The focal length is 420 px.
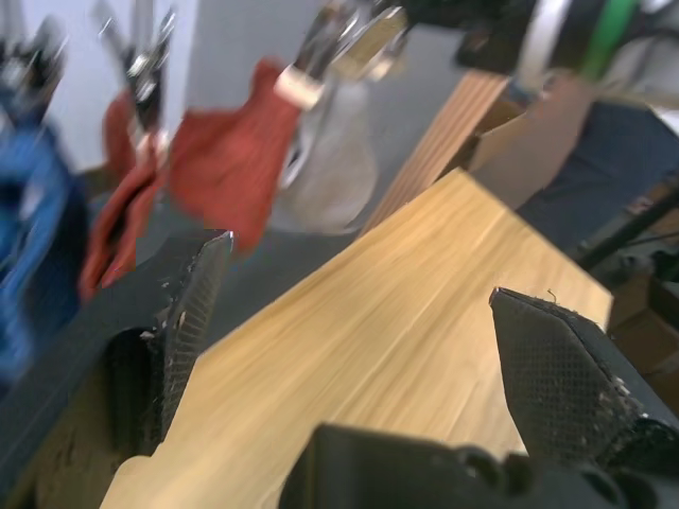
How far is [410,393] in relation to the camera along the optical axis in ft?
1.087

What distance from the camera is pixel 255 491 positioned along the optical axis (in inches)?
9.72

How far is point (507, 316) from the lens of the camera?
0.101 metres

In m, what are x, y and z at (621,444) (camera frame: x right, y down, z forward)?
(0.044, 0.030, 0.064)

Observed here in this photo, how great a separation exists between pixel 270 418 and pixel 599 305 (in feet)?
1.558

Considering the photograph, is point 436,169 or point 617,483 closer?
point 617,483

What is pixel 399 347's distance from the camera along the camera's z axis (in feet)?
1.165

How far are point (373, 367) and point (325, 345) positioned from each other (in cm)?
4.5

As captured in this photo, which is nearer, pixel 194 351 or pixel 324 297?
pixel 194 351

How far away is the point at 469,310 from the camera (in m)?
0.421

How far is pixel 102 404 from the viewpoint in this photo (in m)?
0.062

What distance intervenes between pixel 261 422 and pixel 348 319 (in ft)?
0.367

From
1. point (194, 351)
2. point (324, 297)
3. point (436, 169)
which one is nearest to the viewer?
point (194, 351)

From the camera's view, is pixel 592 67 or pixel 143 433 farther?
pixel 592 67

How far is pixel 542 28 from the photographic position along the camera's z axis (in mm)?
214

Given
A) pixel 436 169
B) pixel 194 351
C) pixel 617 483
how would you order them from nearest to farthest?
pixel 617 483 → pixel 194 351 → pixel 436 169

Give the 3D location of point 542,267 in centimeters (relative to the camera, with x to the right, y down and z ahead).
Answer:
(26.2, 1.8, 53.5)

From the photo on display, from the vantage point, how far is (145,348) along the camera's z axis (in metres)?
0.062

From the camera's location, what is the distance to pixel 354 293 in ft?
1.205

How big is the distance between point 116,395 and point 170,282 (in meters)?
0.019

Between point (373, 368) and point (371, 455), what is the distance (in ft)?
0.950

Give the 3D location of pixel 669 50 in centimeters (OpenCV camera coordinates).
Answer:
(16.2, -10.0, 20.2)

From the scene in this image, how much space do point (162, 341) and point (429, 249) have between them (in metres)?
0.404
